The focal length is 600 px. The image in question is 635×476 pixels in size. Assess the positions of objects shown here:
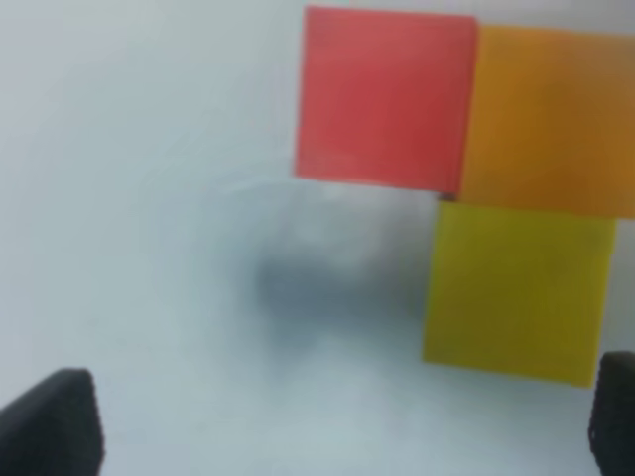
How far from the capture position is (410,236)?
188 millimetres

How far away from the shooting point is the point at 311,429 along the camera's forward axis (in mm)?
198

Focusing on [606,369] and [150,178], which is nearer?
[606,369]

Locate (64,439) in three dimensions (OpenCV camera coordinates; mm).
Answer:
(-44, 35, 105)

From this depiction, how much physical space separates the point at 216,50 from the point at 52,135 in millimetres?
63

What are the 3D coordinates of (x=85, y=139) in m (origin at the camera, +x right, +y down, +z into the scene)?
(-0.078, -0.033, 0.203)

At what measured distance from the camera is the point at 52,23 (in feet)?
0.664

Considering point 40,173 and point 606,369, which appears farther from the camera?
point 40,173

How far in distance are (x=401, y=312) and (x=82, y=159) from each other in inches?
4.60

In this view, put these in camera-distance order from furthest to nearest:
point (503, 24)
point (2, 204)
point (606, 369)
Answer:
point (2, 204) > point (503, 24) > point (606, 369)

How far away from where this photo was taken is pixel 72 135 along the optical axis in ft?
0.668

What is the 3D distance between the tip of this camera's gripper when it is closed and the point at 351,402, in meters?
0.079

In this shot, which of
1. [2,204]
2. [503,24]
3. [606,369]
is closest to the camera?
[606,369]

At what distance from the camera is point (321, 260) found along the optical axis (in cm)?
19.4

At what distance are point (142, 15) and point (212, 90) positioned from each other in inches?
1.32

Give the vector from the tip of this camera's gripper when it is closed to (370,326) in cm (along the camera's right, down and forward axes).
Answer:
(1.4, -0.2, 7.2)

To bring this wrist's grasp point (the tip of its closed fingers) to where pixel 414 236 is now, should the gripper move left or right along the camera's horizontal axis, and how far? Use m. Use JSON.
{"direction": "right", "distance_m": 0.027}

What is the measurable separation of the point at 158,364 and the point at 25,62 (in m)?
0.111

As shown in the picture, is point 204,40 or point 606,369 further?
point 204,40

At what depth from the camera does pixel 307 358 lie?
0.645 feet

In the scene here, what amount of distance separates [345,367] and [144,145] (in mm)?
98

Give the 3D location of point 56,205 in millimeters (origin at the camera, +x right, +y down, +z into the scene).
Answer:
(-89, -11, 206)

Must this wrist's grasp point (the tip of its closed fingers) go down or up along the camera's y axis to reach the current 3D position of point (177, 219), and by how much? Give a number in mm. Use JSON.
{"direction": "up", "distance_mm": 36}

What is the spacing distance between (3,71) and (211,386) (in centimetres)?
12.7

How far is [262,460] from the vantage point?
201 millimetres

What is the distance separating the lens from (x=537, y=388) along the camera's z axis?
7.32 inches

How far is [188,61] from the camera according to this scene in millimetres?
195
